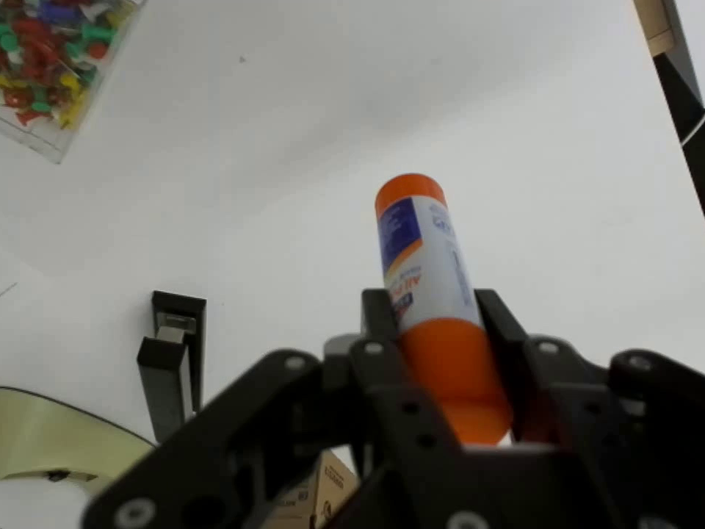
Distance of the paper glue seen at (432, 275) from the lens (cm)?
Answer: 15.9 centimetres.
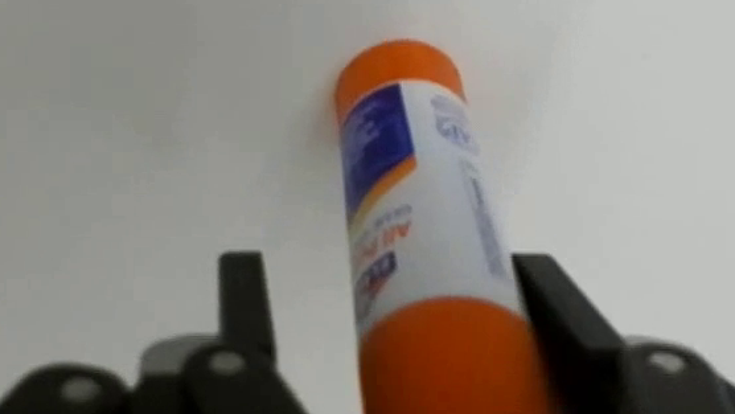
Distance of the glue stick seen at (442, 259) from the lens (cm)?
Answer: 15.6 centimetres.
